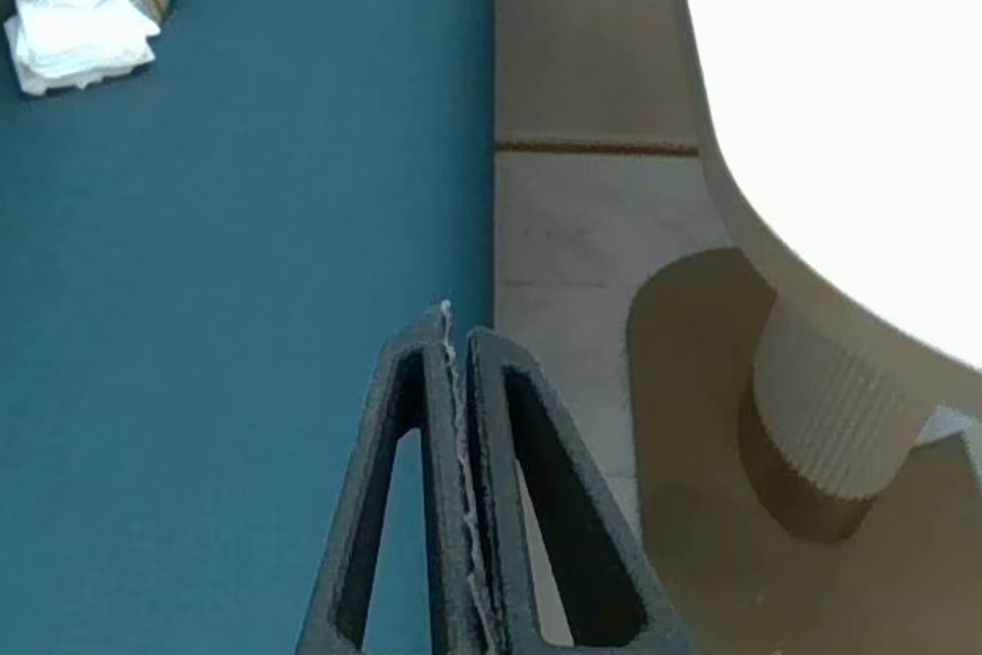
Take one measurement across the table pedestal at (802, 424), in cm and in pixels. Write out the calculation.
Actual span: about 17.4 cm
Edge pixels: (751, 388), (887, 486)
Apparent span = sqrt((887 - 751)^2 + (486 - 388)^2) = 168 px
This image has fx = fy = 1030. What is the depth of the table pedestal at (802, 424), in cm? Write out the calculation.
Distance from the camera = focal length * actual span / apparent span = 1030 * 17.4 / 168 = 106.7 cm
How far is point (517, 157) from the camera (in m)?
1.704
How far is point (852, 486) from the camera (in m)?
1.076
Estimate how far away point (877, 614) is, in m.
1.105
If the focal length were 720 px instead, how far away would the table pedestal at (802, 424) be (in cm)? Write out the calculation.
Distance from the camera = focal length * actual span / apparent span = 720 * 17.4 / 168 = 74.6 cm
